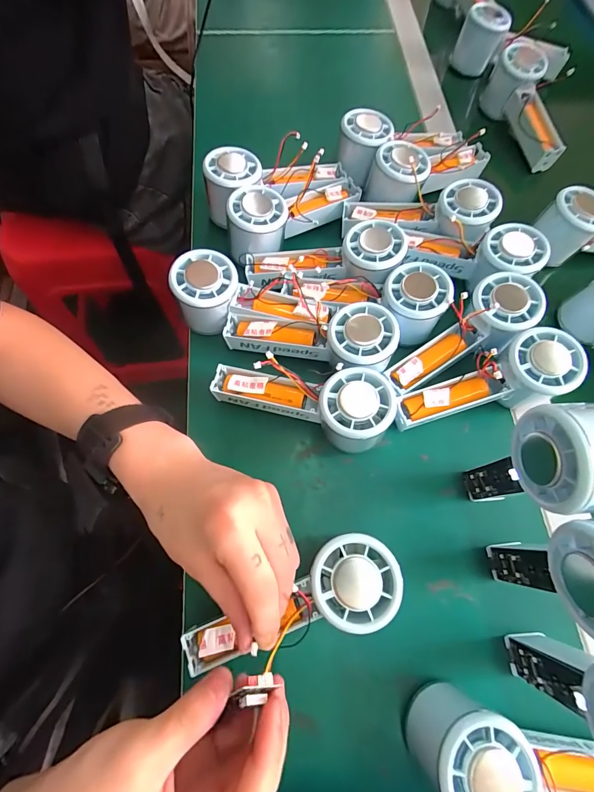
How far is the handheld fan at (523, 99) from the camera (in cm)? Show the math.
Edge pixels: (510, 43), (535, 173)
Physical size ≈ 16.4 cm
Size in pixels = √((535 − 510)² + (173 − 43)²) = 132 px
Focal length ≈ 370 px
Depth = focal length × physical size / size in pixels = 370 × 16.4 / 132 = 46.0 cm
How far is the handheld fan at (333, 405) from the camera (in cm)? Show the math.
Edge pixels: (219, 365), (385, 434)
Physical size ≈ 15.4 cm
Size in pixels = √((385 − 219)² + (434 − 365)²) = 180 px
Depth = focal length × physical size / size in pixels = 370 × 15.4 / 180 = 31.7 cm
